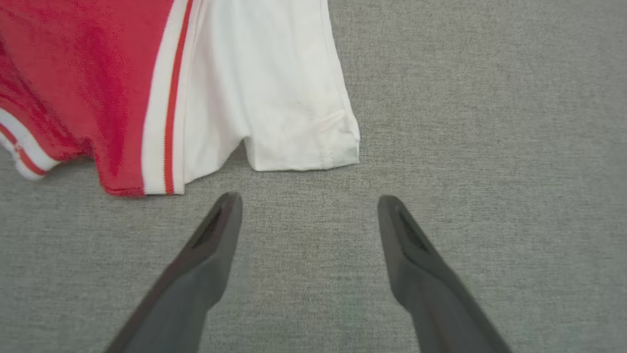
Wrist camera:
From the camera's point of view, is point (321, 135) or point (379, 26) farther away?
point (379, 26)
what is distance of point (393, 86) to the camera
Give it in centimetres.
18.2 centimeters
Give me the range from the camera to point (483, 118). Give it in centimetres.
18.2 centimeters
